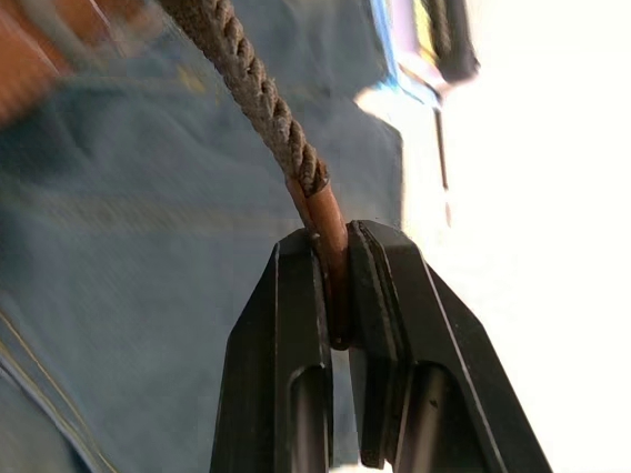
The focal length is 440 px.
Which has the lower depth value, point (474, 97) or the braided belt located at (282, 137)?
braided belt located at (282, 137)
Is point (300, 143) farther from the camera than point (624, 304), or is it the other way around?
point (624, 304)
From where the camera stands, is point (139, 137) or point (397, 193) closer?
point (139, 137)
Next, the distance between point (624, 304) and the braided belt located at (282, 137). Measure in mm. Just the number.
618
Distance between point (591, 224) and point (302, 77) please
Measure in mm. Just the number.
450
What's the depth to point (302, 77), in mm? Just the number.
310
